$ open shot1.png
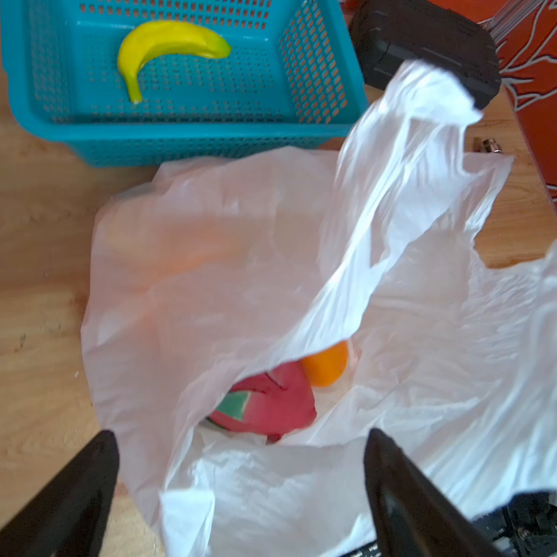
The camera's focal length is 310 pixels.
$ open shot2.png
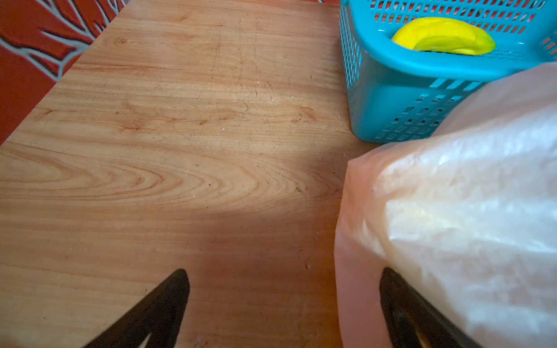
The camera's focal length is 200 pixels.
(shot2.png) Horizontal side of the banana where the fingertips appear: left
